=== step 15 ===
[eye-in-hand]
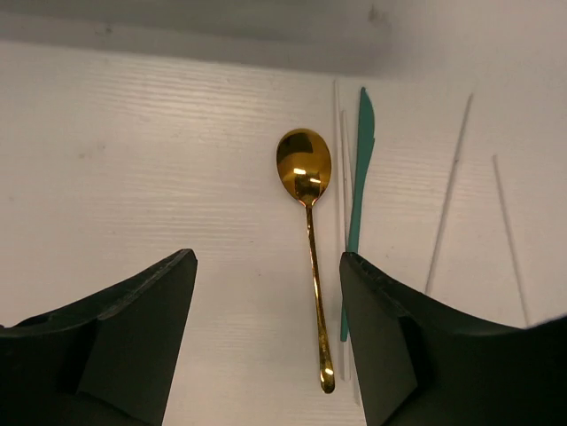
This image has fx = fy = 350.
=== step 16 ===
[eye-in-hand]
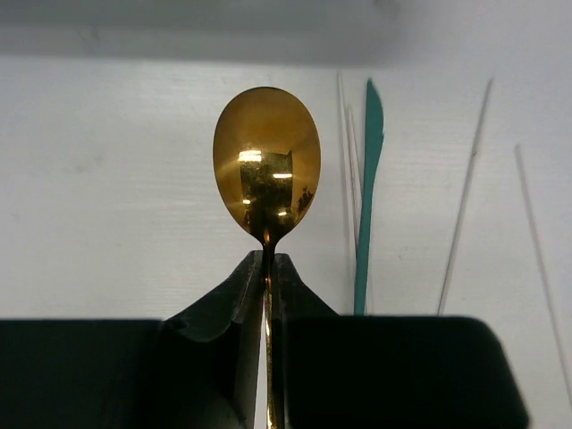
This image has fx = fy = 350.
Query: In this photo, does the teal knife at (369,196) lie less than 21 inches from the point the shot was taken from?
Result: yes
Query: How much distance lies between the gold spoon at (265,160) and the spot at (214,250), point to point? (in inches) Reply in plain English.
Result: About 5.5 inches, straight-line.
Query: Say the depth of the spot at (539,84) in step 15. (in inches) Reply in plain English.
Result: 10.3 inches, roughly.
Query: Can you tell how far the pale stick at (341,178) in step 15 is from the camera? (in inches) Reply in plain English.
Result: Close to 10.2 inches.
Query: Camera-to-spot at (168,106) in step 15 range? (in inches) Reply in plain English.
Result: That's 9.7 inches.
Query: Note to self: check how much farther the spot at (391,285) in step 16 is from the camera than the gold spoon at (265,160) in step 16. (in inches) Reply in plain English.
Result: 5.2 inches farther.
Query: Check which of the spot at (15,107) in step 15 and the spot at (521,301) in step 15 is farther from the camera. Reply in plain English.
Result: The spot at (521,301) in step 15, it's more distant.
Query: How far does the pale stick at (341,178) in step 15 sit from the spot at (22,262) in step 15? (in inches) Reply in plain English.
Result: The distance is about 9.6 inches.
